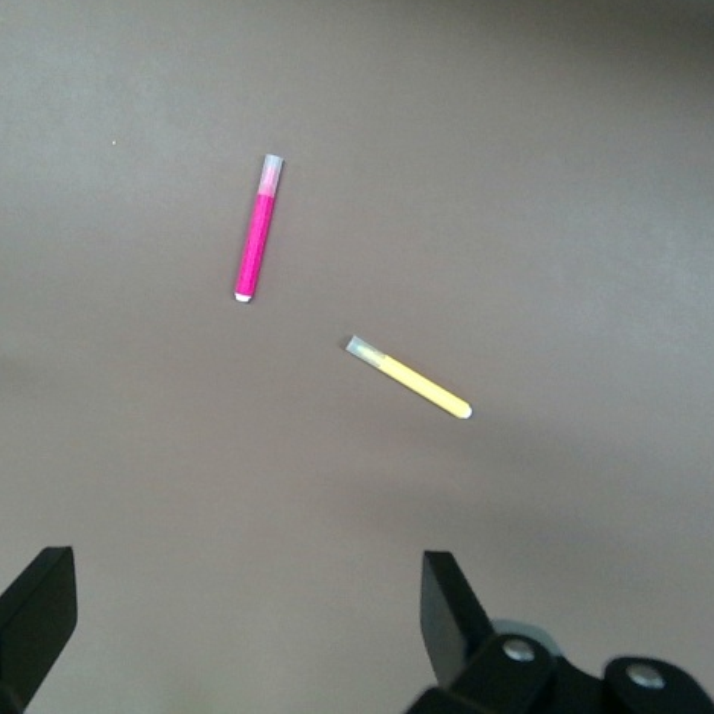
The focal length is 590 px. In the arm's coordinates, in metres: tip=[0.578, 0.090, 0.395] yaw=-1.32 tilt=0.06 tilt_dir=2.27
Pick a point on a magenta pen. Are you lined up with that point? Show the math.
Magenta pen: pixel (258, 227)
Spot straight below the gripper: (302, 353)
Gap right in the image ≈ -0.039 m
Gap up in the image ≈ 0.117 m
Image right, in the arm's axes = (cos(yaw), sin(yaw)) = (cos(-1.32), sin(-1.32)) = (0.248, -0.969)
Image up, in the arm's axes = (-sin(yaw), cos(yaw)) = (0.969, 0.248)
Move = gap right * image right + gap up * image up = -0.039 * (0.248, -0.969) + 0.117 * (0.969, 0.248) = (0.104, 0.067) m
New position = tip + move = (0.578, 0.090) + (0.104, 0.067) = (0.682, 0.157) m
Length of the move = sqrt(0.104^2 + 0.067^2) = 0.124 m
Lined up (within 0.02 m)? 0.124 >= 0.02, so no
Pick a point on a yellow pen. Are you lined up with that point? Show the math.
Yellow pen: pixel (367, 352)
Spot straight below the gripper: (302, 353)
Gap right in the image ≈ 0.060 m
Gap up in the image ≈ 0.002 m
Image right, in the arm's axes = (cos(yaw), sin(yaw)) = (cos(-1.32), sin(-1.32)) = (0.248, -0.969)
Image up, in the arm's axes = (-sin(yaw), cos(yaw)) = (0.969, 0.248)
Move = gap right * image right + gap up * image up = 0.060 * (0.248, -0.969) + 0.002 * (0.969, 0.248) = (0.017, -0.058) m
New position = tip + move = (0.578, 0.090) + (0.017, -0.058) = (0.595, 0.032) m
Length of the move = sqrt(0.017^2 + (-0.058)^2) = 0.060 m
Lined up (within 0.02 m)? 0.060 >= 0.02, so no
